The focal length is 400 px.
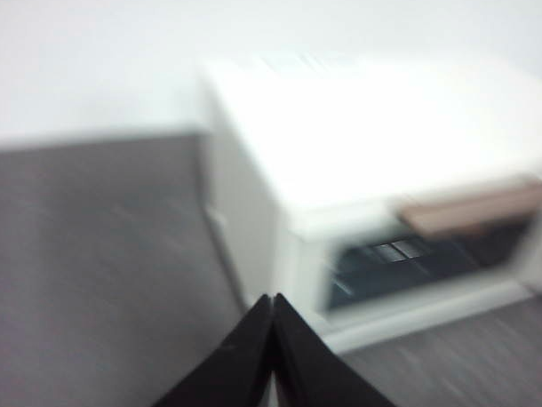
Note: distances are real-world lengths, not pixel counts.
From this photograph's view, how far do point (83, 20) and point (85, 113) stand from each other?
0.456ft

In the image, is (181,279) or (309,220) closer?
(309,220)

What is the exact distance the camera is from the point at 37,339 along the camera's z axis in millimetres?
382

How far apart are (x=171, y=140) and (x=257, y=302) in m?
0.611

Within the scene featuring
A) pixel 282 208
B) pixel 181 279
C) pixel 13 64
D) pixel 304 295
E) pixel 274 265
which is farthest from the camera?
pixel 13 64

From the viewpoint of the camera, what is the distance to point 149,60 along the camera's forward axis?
62.4 cm

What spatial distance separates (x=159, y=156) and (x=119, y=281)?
25.7 cm

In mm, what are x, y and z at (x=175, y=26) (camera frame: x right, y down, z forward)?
(-141, -263, 605)

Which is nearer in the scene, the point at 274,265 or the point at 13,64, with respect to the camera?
the point at 274,265

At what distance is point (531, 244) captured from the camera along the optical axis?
402mm

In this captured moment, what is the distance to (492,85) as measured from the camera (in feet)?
1.417

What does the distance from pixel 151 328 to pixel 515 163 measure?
0.354m

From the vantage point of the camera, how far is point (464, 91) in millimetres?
409

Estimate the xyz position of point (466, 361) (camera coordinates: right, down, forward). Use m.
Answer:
(0.196, 0.158, 0.404)

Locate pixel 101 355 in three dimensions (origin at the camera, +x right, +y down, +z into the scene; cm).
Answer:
(-15.7, 14.0, 37.5)

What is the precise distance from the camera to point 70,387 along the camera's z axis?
1.144 ft

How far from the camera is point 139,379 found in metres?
0.359

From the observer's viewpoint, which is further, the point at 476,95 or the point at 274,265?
the point at 476,95

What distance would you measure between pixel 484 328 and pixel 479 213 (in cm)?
22.5

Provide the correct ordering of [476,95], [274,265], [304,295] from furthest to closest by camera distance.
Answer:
[476,95] → [304,295] → [274,265]

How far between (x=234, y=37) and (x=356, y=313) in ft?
1.561

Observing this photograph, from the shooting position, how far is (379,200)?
271 millimetres

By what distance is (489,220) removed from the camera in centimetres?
28.1
